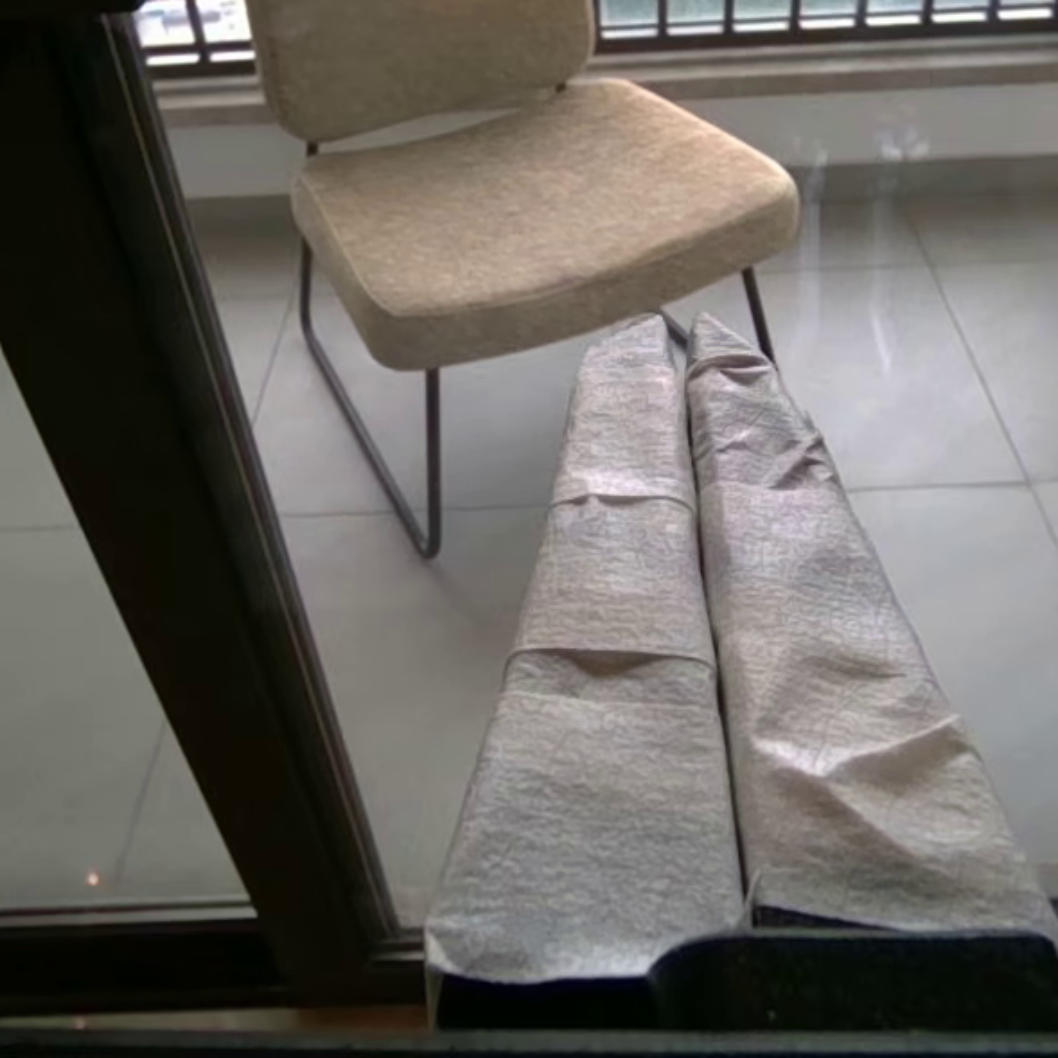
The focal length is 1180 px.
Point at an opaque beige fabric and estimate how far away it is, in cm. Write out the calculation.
Position in the image: (509, 234)
Edge pixels: (329, 276), (768, 158)
Apparent size = √((768 - 329)² + (276 - 158)²) = 455 px
True size ≈ 62.2 cm
Depth = focal length × true size / apparent size = 1180 × 62.2 / 455 = 161.3 cm
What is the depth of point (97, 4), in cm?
46.6
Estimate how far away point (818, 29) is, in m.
2.200
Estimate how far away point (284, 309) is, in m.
2.102
